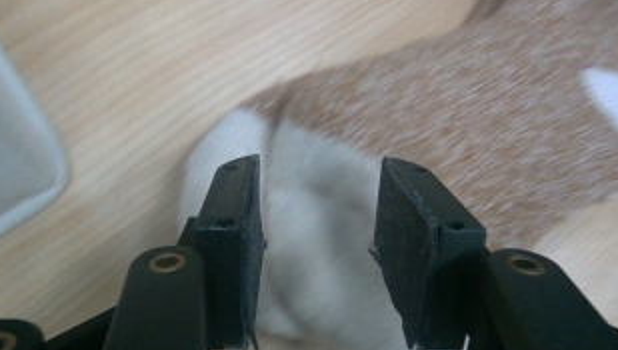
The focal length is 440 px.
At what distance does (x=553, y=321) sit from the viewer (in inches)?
2.35

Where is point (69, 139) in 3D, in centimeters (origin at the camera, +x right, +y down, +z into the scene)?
(-9.0, -1.4, 15.7)

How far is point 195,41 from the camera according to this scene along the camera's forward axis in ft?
0.604

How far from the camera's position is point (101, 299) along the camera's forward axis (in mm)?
139

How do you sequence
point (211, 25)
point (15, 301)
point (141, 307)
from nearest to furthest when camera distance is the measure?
1. point (141, 307)
2. point (15, 301)
3. point (211, 25)

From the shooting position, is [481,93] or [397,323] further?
[481,93]

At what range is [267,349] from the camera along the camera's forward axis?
14.6 centimetres

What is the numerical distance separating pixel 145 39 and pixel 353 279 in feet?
0.423

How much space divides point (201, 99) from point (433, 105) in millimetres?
97

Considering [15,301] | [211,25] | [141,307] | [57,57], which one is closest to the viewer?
[141,307]

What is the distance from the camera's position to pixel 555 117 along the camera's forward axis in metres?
0.196

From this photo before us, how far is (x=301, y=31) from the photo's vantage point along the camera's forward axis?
0.199 m

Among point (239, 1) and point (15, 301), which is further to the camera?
point (239, 1)

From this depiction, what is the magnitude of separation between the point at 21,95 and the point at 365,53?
0.143 m

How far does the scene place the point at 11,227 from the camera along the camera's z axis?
0.139m

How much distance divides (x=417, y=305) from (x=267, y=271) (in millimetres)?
80

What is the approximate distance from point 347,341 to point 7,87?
153mm

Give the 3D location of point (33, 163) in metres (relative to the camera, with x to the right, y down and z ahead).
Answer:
(-0.082, -0.004, 0.124)

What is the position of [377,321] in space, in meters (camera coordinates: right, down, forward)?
(0.023, 0.051, 0.151)

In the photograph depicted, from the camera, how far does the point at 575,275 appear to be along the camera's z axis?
7.23 inches

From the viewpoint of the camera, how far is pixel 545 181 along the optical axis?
0.603 feet

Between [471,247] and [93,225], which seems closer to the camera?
[471,247]

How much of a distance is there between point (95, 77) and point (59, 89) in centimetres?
1.4
